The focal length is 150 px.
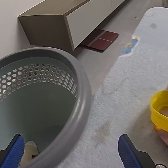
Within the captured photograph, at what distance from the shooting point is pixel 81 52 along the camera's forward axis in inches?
40.74

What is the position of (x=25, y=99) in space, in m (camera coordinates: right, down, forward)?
(-0.148, 0.039, 0.369)

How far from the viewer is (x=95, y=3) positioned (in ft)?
2.602

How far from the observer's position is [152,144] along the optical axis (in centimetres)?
15.6

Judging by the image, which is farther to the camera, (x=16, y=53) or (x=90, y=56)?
(x=90, y=56)

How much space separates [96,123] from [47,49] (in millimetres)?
173

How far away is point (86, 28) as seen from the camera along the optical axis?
31.41 inches

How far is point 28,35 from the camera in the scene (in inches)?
31.80

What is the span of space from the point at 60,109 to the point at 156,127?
0.893ft

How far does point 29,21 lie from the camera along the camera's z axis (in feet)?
2.364

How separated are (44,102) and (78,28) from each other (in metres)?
0.483

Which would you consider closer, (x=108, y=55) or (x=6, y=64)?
(x=6, y=64)

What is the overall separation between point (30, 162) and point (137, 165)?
0.376 feet

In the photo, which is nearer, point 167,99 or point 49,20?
point 167,99

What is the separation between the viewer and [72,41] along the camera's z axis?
715mm

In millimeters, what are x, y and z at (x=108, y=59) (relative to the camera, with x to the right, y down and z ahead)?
(156, -154, 949)

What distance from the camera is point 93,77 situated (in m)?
0.866
